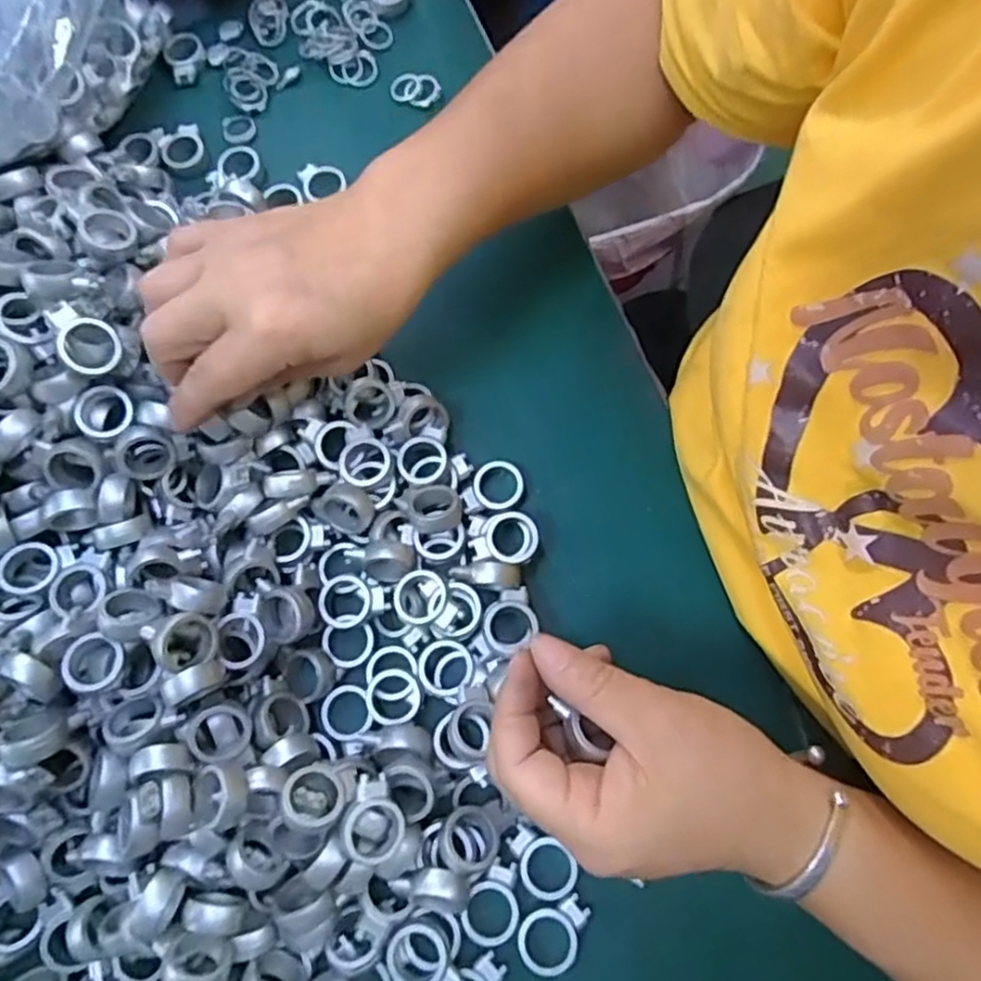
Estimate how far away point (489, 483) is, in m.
0.357
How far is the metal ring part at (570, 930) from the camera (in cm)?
30.4
